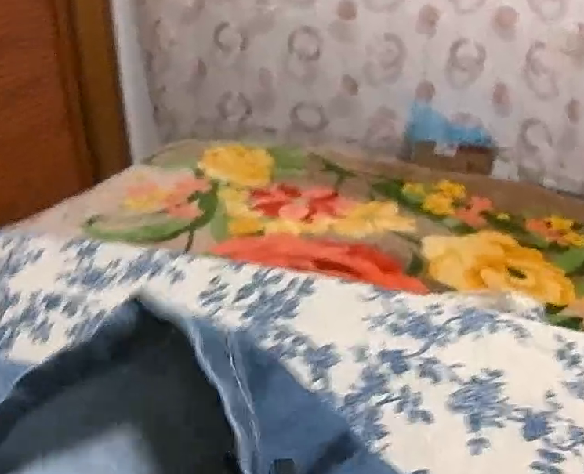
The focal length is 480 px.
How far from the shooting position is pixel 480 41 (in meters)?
1.695

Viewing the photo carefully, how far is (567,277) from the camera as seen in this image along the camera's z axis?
86.2 centimetres

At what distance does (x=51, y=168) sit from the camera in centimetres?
113.7

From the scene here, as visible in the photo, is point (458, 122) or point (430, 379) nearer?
point (430, 379)

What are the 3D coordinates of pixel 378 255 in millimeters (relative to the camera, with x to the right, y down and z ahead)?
(163, 31, 911)

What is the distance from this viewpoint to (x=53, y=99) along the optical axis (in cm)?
111.5

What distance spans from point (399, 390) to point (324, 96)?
187.1 cm

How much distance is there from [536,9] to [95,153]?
165.8 cm

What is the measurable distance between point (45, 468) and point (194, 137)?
2.202 metres

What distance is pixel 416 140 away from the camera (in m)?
1.733

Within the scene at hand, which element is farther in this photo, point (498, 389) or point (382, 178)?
point (382, 178)

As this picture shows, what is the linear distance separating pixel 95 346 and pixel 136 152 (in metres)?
2.335

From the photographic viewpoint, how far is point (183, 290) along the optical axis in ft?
1.029

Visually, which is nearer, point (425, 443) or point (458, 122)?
point (425, 443)

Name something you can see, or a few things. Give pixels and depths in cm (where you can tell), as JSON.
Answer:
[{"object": "folded leg", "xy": [225, 389]}, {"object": "bright flowered blanket", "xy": [346, 233], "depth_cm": 99.1}]

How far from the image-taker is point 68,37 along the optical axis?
3.642ft

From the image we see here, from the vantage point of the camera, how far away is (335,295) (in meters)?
0.303

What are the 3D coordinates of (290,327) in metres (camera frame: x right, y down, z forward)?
(-0.001, 0.052, 0.277)
